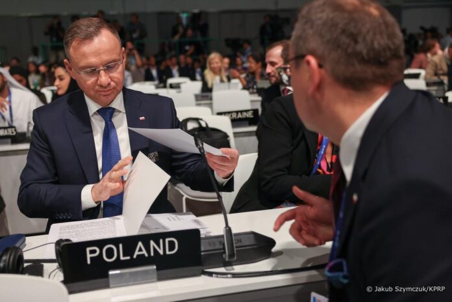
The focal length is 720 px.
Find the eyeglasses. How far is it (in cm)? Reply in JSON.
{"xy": [97, 71], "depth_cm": 193.6}
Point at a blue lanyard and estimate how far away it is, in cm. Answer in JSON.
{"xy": [338, 228], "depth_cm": 133.0}
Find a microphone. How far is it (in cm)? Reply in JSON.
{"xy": [228, 241], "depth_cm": 155.0}
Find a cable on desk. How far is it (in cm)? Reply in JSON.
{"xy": [261, 273], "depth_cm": 151.7}
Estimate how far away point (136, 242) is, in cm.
147.8
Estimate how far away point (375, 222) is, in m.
1.214
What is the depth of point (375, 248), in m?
1.227
